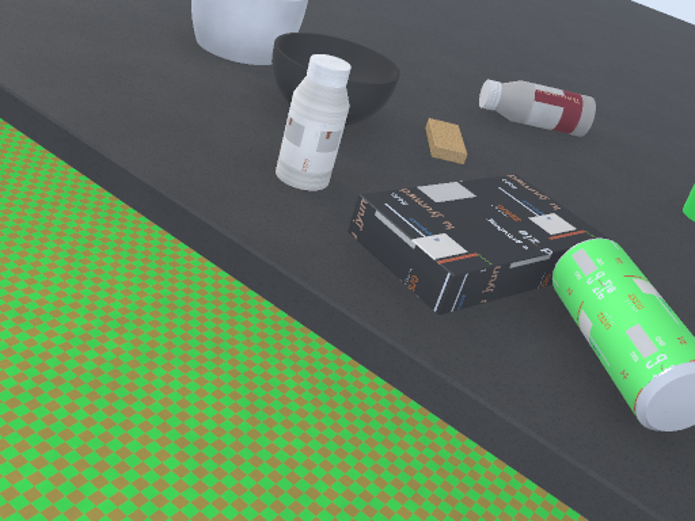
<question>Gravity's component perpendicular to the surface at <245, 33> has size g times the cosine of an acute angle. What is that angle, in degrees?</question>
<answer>Approx. 80 degrees.</answer>
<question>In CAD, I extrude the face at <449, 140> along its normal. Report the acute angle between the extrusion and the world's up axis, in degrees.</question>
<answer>Approx. 0 degrees.</answer>
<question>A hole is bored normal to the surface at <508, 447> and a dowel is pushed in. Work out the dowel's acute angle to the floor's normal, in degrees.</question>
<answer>Approx. 90 degrees.</answer>
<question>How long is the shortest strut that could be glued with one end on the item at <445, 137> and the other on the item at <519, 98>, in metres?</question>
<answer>Approx. 0.078 m.</answer>
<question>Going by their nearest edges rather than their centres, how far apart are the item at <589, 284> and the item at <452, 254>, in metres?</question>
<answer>Approx. 0.006 m.</answer>
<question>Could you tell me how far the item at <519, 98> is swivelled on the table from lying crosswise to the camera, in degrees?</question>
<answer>Approx. 3 degrees.</answer>
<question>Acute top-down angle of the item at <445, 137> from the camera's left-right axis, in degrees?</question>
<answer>Approx. 90 degrees.</answer>
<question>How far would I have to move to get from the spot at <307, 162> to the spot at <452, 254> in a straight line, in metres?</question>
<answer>Approx. 0.144 m.</answer>
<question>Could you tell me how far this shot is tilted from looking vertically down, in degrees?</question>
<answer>Approx. 59 degrees.</answer>
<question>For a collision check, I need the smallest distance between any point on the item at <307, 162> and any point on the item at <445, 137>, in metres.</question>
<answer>Approx. 0.128 m.</answer>
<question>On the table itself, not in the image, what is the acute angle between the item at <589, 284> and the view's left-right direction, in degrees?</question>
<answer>Approx. 80 degrees.</answer>
